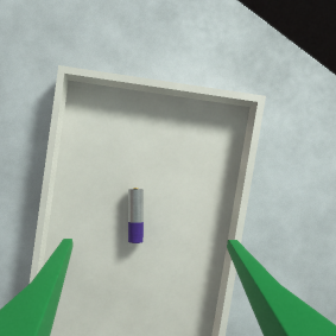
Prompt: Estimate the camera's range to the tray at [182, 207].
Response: around 30.6 centimetres

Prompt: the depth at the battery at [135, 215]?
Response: around 28.6 centimetres

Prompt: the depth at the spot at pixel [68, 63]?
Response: around 30.4 centimetres

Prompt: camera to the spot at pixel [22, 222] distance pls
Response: around 28.9 centimetres

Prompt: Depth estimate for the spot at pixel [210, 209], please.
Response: around 31.0 centimetres

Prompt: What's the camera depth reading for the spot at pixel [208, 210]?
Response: around 30.9 centimetres

